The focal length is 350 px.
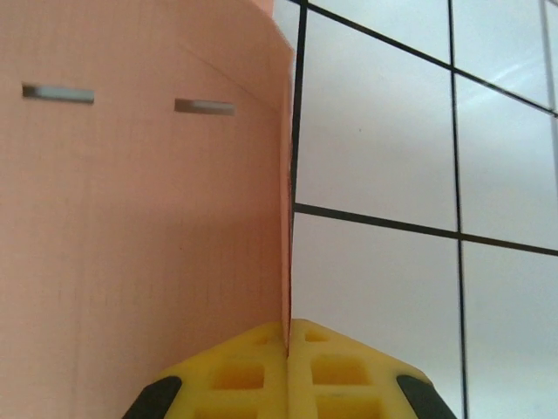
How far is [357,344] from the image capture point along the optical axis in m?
0.075

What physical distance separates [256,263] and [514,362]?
0.525ft

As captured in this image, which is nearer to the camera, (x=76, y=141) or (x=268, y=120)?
(x=76, y=141)

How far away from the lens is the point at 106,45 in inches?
4.69

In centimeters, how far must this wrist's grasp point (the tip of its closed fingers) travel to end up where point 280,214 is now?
5.3

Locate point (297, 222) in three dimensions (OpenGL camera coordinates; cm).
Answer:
(0.8, -0.4, -14.4)

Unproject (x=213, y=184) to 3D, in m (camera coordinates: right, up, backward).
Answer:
(-0.024, 0.010, -0.125)

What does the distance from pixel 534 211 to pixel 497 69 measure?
95 millimetres

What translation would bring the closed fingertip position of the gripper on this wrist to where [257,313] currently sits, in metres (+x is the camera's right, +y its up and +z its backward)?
(-0.010, -0.001, -0.030)

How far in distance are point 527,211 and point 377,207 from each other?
0.117 m

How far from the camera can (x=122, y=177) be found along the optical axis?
11.3cm

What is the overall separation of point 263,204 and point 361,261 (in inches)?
2.12

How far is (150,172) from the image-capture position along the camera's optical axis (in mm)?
117

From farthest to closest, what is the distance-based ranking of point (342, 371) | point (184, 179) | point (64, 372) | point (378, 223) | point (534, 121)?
point (534, 121) > point (378, 223) > point (184, 179) > point (64, 372) > point (342, 371)

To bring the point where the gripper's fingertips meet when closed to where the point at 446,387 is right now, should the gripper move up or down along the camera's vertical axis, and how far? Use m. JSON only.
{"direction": "down", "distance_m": 0.048}

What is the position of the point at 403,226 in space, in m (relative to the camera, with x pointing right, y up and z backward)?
(0.060, -0.006, -0.167)

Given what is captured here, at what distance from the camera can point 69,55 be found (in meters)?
0.114

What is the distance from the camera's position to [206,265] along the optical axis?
0.119 m

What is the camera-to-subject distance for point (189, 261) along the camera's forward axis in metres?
0.118

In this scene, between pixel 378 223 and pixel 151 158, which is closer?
pixel 151 158

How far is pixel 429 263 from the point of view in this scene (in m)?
0.170

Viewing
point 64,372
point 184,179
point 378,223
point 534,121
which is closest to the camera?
point 64,372

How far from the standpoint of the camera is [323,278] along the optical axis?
0.144 metres

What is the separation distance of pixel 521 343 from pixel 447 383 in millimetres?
61

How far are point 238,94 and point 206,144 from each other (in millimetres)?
25

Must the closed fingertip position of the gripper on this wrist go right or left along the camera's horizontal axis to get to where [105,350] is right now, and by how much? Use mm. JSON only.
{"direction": "left", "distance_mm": 55}
